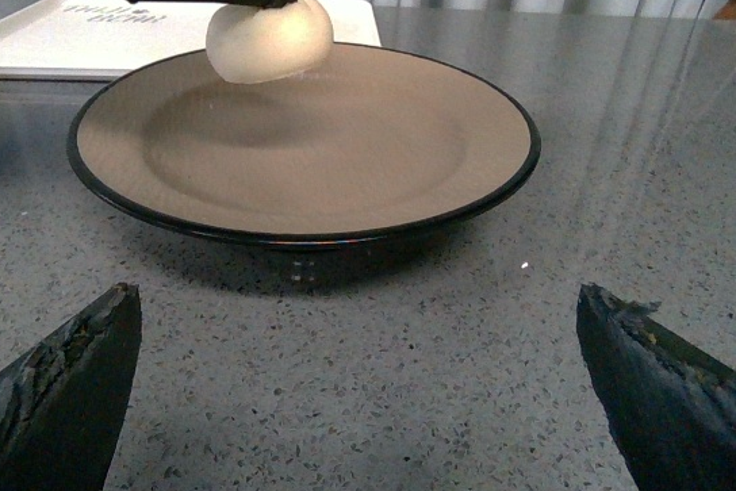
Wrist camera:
Q: Measuring x from the photo's centre, increasing to the left, is the cream-white bun's horizontal error negative or positive?
1) positive
2) negative
A: 1)
Q: Suppose the cream-white bun gets flicked horizontally so it leaves the picture as soon as possible. Does it go left or right?
1) left
2) right
A: 1)
